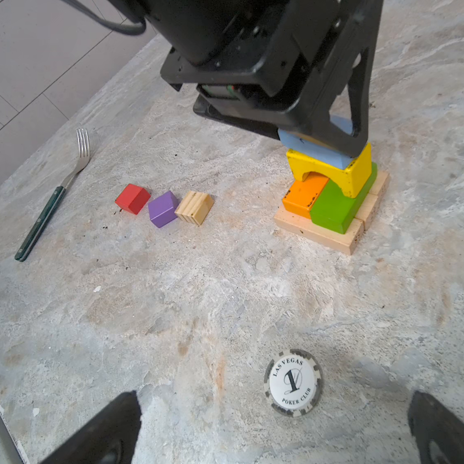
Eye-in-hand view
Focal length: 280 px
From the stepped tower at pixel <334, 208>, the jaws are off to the left as seen in the photo.
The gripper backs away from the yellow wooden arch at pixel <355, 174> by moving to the left.
